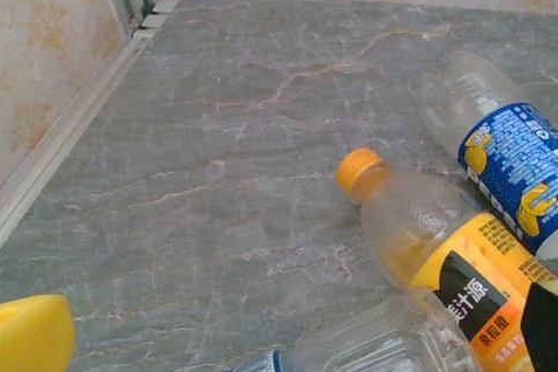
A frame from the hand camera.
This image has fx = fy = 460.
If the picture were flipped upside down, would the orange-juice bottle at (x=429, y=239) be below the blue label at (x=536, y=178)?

no

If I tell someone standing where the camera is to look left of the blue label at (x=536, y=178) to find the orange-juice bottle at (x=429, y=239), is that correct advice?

yes

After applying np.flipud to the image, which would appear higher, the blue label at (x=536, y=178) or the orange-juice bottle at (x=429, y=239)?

the orange-juice bottle

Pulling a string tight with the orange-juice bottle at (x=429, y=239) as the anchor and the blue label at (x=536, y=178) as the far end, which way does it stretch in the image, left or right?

right

